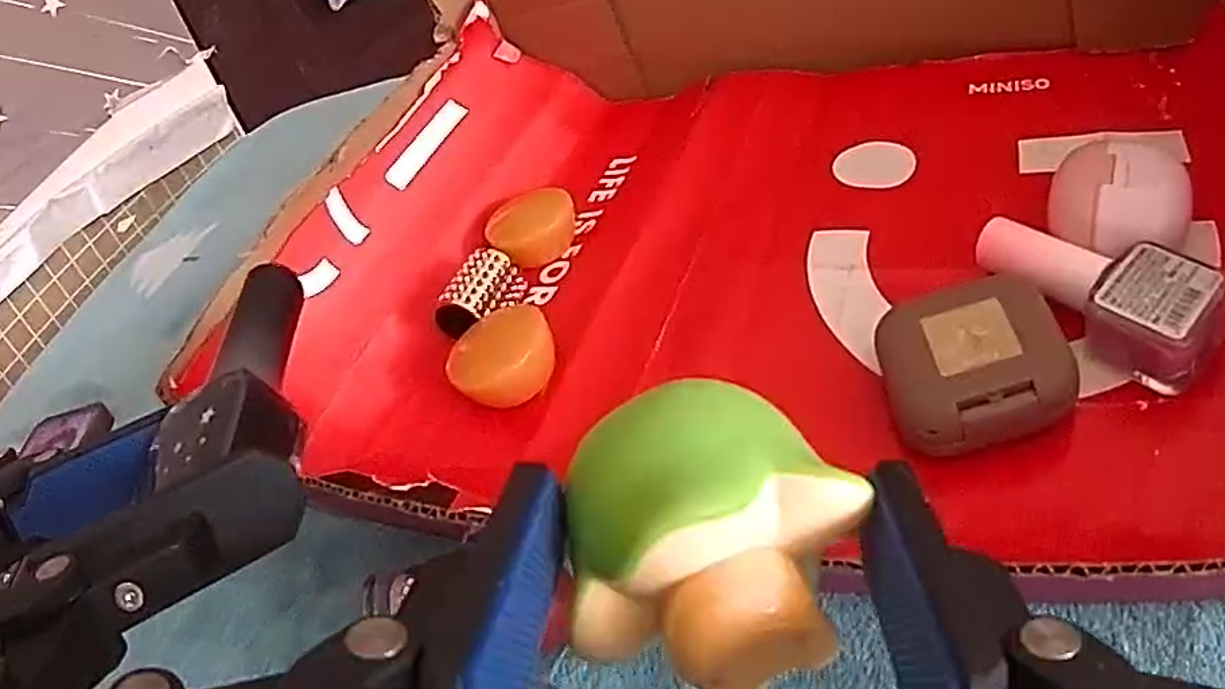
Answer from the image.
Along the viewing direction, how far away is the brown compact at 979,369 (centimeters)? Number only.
19
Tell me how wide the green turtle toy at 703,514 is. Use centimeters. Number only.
4
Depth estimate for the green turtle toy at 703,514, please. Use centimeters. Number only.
10
